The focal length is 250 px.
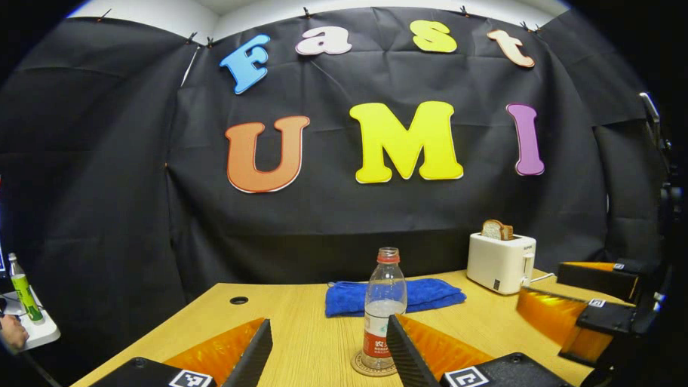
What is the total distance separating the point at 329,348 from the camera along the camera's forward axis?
1.003 ft

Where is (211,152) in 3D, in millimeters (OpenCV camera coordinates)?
(-434, -169, 707)

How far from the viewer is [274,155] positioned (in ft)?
2.312

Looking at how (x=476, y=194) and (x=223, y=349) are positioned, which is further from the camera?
(x=476, y=194)

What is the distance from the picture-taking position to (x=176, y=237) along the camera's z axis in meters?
0.648

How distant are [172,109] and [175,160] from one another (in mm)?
247

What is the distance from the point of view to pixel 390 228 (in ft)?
2.127

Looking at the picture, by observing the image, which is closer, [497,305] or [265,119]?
[497,305]

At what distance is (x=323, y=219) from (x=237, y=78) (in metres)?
0.698

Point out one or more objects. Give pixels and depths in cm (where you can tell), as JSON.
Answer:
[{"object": "clear plastic water bottle", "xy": [382, 300]}, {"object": "round coaster", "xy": [363, 368], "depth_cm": 24.0}]

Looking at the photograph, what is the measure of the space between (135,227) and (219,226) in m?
0.287

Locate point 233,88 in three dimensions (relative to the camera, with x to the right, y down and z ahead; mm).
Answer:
(-402, -460, 760)

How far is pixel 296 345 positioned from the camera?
31.8cm

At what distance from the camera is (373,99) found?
27.76 inches

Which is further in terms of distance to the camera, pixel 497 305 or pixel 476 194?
pixel 476 194

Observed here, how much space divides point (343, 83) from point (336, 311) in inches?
29.29

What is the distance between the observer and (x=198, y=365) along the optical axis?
2.55 inches

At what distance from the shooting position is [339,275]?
654 millimetres
